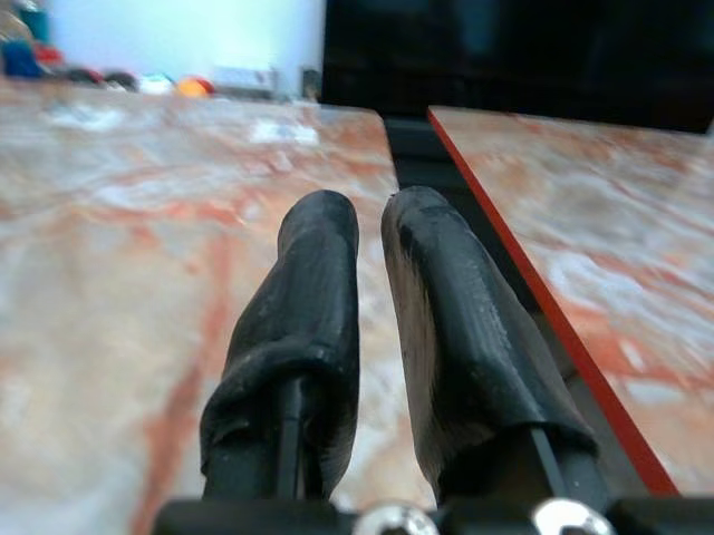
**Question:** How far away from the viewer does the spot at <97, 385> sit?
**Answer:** 0.246 m

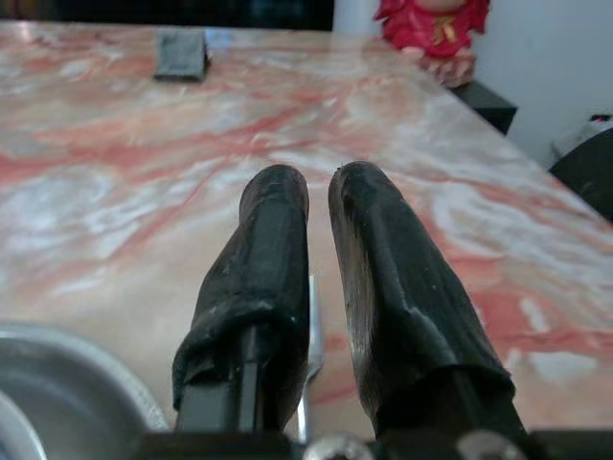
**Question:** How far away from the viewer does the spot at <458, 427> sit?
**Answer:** 0.063 m

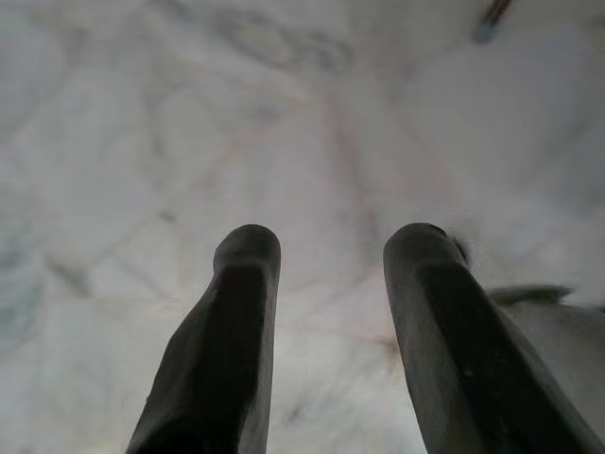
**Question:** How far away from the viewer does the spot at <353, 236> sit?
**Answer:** 0.628 m

